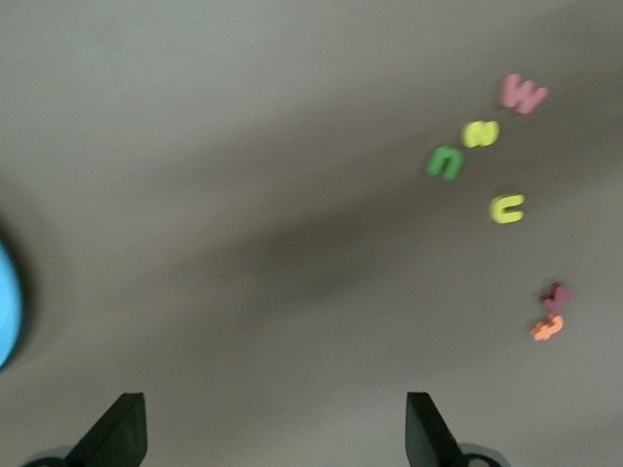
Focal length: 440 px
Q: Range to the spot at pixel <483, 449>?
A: 47.2 cm.
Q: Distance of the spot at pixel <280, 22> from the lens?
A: 30.9 cm.
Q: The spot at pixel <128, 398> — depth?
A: 14.6 cm.
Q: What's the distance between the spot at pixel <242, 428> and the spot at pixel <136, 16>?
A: 35.6 cm.
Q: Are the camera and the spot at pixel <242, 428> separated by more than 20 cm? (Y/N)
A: Y.
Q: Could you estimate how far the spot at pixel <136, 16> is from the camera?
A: 29.3 cm.
